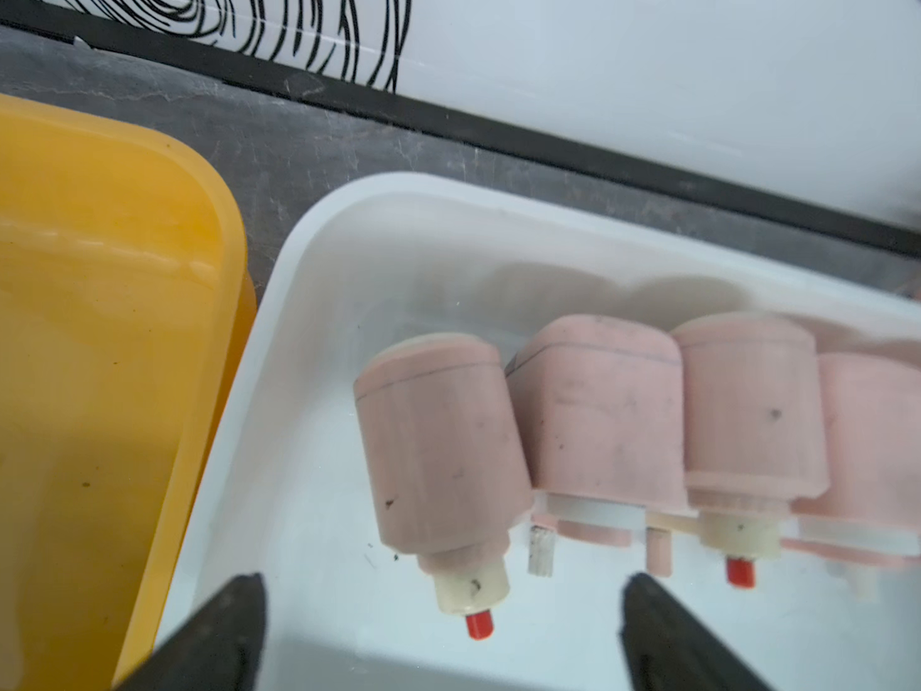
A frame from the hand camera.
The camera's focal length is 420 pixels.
1. To centre the yellow box at (54, 289) in the photo, should the yellow box at (54, 289) be slid left or right, as seen from the camera?
right
2. To set a cup down right next to the yellow box at (54, 289), which side of the image should it go on, right or left?
left
